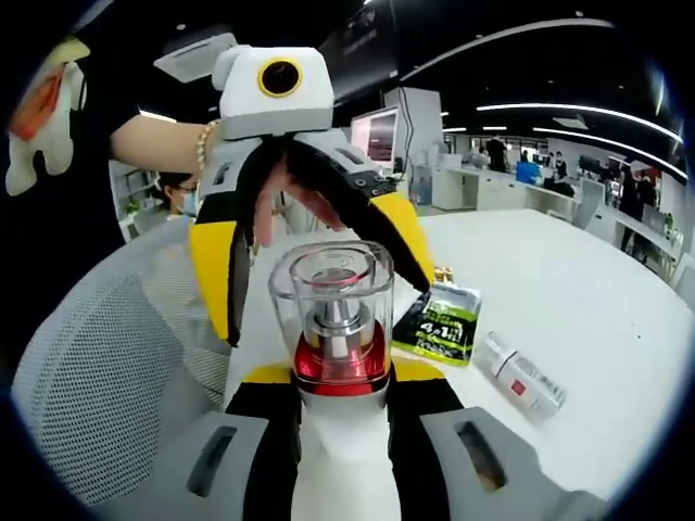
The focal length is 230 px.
**Question:** From where this photo was taken, how far away is the surface at (422, 157)?
**Answer:** 154.8 inches.

**Question:** is the surface at (418, 250) nearer to camera compared to the surface at (494, 315)
True or false?
**Answer:** True.

**Question:** does the surface at (467, 245) sit closer to the lens than the surface at (223, 124) does
True or false?
**Answer:** False.

**Question:** Give me the range from the camera to the surface at (180, 328).
**Answer:** 9.2 inches.

**Question:** Estimate how far from the lens the surface at (502, 327) is.
**Answer:** 9.6 inches.

**Question:** Estimate, in the real 3D scene, the distance from the surface at (223, 124) to the surface at (422, 157).
**Answer:** 179.2 inches.

